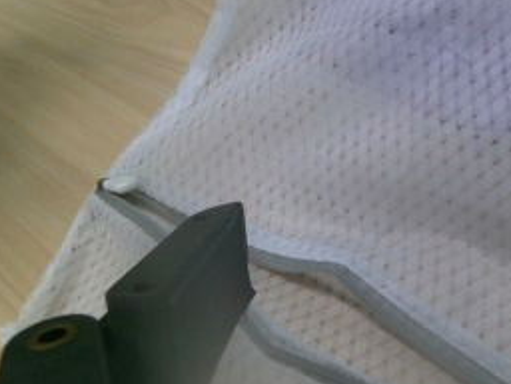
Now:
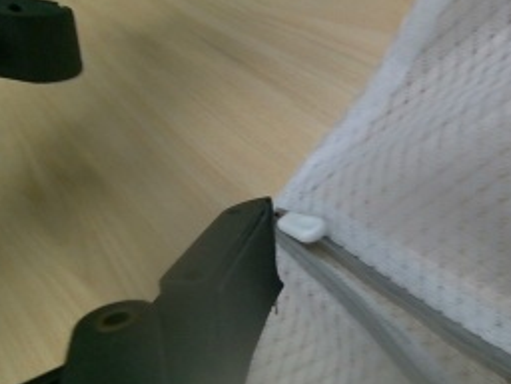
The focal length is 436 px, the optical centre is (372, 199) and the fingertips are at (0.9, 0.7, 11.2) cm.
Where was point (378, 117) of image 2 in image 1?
[186, 107]
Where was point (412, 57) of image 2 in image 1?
[208, 64]
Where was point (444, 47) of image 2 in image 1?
[229, 56]
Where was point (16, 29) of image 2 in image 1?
out of view
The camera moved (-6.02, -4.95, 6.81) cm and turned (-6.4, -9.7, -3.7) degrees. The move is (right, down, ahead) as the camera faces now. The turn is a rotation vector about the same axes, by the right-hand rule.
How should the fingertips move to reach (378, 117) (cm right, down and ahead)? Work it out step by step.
Match in image 1: (186, 107)
Lens distortion: small
With the camera's turn undone = (186, 107) rotated by (6.4, 9.7, 3.7) degrees = (271, 52)
Disparity in x = 271 - 378 = -107 px
Pixels from centre = 271 - 372 = -101 px
Depth = (focal length * move right - pixels from centre * move ahead) / disparity = (436 * (-6.02) - (-101) * 6.81) / (-107) = (-2624.72 - (-687.81)) / (-107) = -1936.91 / (-107) = 18.1 cm
Right of the camera = (x - centre x) * depth / focal length = (378 - 372) * 18.1 / 436 = 0.2 cm
Down from the camera = (y - centre y) * depth / focal length = (117 - 199) * 18.1 / 436 = -3.4 cm
Offset = (right, down, depth) - fingertips = (0.2, -3.4, 18.1) - (0.9, 0.7, 11.2) = (-0.7, -4.1, 6.9) cm
Would closing now pinch that exact spot? no
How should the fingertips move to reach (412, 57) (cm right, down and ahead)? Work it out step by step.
Match in image 1: (208, 64)
Lens distortion: small
With the camera's turn undone = (208, 64) rotated by (6.4, 9.7, 3.7) degrees = (293, 8)
Disparity in x = 293 - 412 = -119 px
Pixels from centre = 293 - 372 = -79 px
Depth = (focal length * move right - pixels from centre * move ahead) / disparity = (436 * (-6.02) - (-79) * 6.81) / (-119) = (-2624.72 - (-537.99)) / (-119) = -2086.73 / (-119) = 17.5 cm
Right of the camera = (x - centre x) * depth / focal length = (412 - 372) * 17.5 / 436 = 1.6 cm
Down from the camera = (y - centre y) * depth / focal length = (57 - 199) * 17.5 / 436 = -5.7 cm
Offset = (right, down, depth) - fingertips = (1.6, -5.7, 17.5) - (0.9, 0.7, 11.2) = (0.7, -6.4, 6.3) cm
Would closing now pinch that exact spot? no
